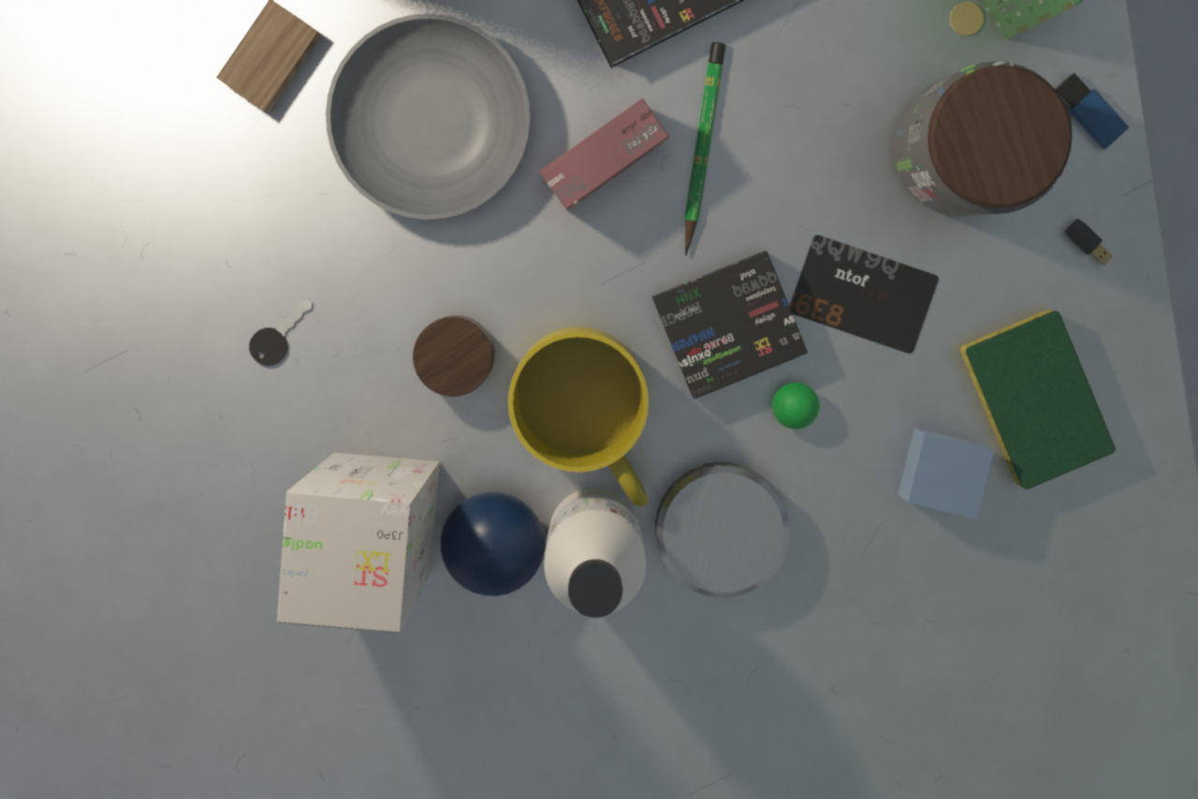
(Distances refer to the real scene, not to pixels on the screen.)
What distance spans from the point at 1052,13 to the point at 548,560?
430mm

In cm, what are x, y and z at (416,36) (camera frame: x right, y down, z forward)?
(-11.6, -23.0, 136.2)

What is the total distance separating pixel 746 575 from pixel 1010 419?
19.6 cm

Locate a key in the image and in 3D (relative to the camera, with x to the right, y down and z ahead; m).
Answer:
(275,339), at (-0.209, -0.039, 1.390)

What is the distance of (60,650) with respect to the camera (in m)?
1.408

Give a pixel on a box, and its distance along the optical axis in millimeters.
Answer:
(357, 543), 1182 millimeters

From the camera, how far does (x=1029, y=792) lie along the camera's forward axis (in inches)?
55.79

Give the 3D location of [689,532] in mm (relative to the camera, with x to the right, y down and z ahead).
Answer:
(57, 85, 1368)

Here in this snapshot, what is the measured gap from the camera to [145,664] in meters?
1.409

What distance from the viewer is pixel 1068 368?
137.0 centimetres

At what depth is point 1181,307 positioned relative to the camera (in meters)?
2.330

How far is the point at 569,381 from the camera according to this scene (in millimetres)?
1392

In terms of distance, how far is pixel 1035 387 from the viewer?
1.371 metres

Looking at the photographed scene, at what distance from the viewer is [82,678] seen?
140.9 centimetres

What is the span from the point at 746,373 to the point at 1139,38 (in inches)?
44.25

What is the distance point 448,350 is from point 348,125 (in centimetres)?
15.7
